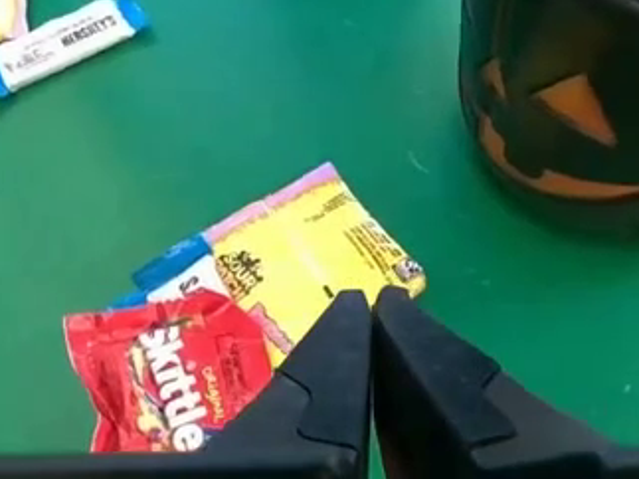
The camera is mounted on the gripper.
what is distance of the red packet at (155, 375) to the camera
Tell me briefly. Maybe 232 millimeters.
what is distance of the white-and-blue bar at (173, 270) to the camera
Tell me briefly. Maybe 265 millimeters.
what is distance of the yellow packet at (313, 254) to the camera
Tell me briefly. Maybe 272 millimeters.
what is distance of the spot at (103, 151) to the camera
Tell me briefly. Maybe 312 millimeters.
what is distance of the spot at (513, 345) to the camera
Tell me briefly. Maybe 258 millimeters.
